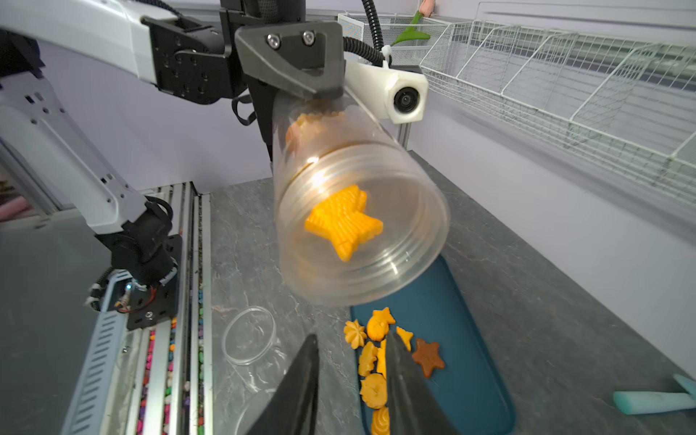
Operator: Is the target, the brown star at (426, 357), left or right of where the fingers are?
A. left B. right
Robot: B
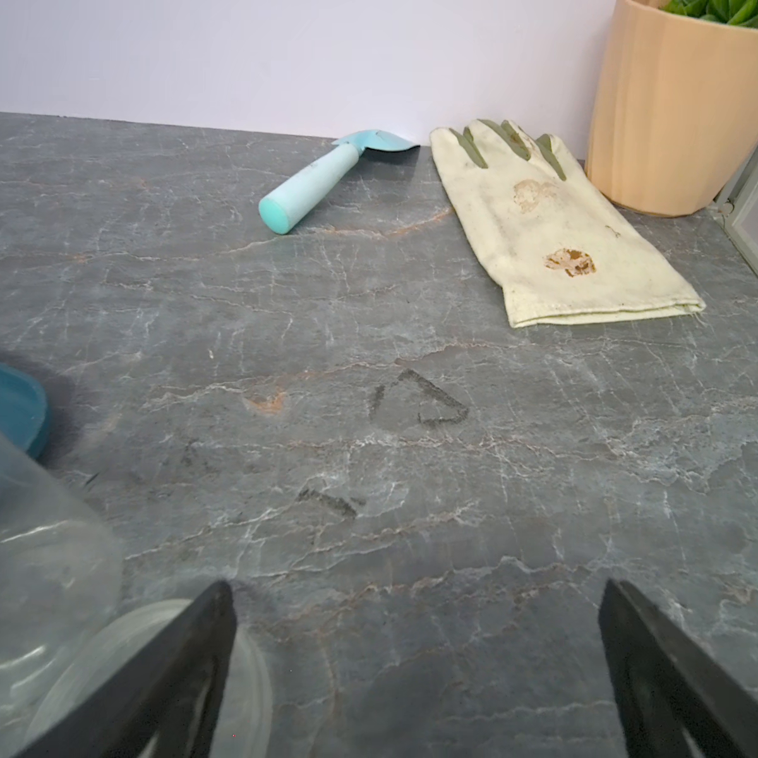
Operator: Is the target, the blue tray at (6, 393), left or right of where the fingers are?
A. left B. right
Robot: A
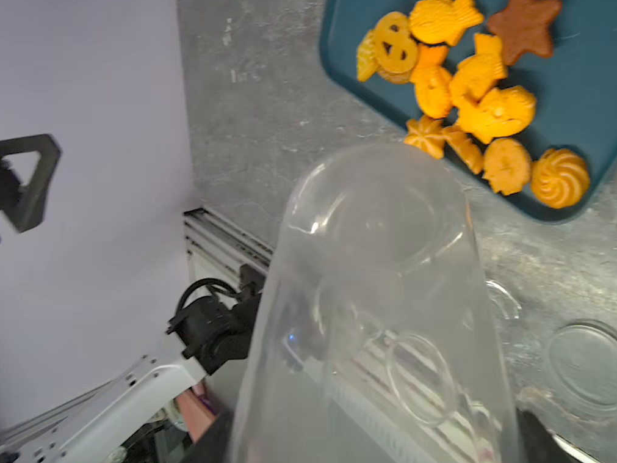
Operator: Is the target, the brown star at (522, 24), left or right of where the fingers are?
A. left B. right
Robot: B
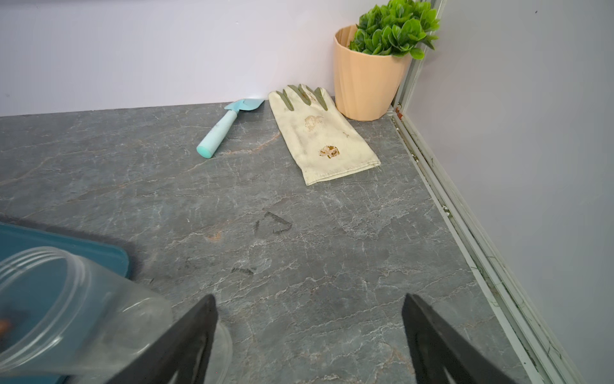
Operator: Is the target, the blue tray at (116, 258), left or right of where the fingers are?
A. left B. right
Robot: A
